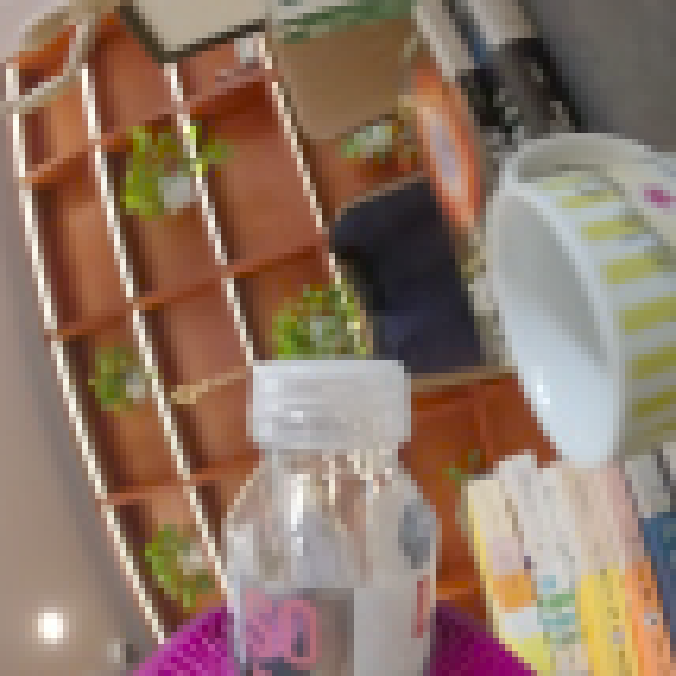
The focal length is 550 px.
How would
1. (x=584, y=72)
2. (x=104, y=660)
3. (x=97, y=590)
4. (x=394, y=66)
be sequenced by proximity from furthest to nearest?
(x=97, y=590)
(x=104, y=660)
(x=394, y=66)
(x=584, y=72)

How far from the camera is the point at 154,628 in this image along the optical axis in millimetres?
2334

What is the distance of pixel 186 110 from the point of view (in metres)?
2.290

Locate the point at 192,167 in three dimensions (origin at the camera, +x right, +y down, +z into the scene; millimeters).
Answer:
(-627, -752, 2277)

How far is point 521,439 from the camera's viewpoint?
7.907ft

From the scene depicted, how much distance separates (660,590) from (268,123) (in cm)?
254.0

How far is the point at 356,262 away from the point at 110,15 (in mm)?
2404

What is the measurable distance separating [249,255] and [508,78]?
2.240m

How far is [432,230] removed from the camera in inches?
35.01

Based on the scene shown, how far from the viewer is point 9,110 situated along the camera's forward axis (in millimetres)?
352

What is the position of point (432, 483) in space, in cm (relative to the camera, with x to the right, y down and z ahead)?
(44.7, 67.6, 250.3)

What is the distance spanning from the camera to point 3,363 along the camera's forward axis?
2.116 meters

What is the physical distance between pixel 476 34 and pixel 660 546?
28.4 centimetres

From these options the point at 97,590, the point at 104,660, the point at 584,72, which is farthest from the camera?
the point at 97,590

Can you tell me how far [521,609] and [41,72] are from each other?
334.1 centimetres

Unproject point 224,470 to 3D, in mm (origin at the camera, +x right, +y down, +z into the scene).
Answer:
(-502, 581, 2352)

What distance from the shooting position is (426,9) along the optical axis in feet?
0.991

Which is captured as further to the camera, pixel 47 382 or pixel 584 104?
pixel 47 382

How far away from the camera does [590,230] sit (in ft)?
0.348

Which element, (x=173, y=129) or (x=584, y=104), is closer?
(x=584, y=104)

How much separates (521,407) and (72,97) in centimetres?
275.6

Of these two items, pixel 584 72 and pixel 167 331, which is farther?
pixel 167 331

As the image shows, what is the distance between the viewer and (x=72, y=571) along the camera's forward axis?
2110 millimetres
